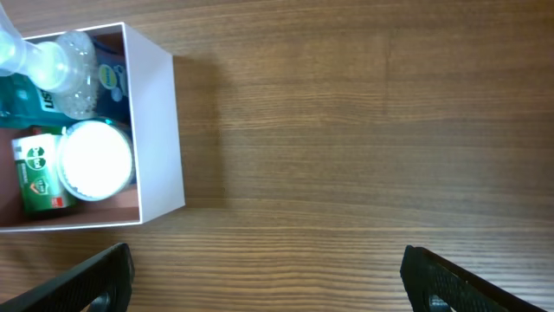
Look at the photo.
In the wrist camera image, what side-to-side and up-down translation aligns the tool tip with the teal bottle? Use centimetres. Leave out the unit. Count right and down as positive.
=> [-22.6, -0.7]
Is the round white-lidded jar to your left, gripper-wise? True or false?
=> True
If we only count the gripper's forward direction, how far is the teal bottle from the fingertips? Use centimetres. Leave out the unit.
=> 17.7
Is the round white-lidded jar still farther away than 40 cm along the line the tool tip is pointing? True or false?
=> False
